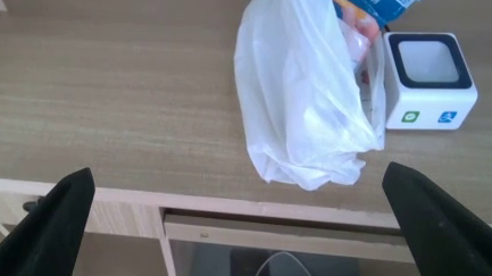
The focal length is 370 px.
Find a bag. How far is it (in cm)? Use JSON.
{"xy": [311, 117], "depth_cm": 33.2}
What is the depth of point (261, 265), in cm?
106.6
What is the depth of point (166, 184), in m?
0.401
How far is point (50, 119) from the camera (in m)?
0.452
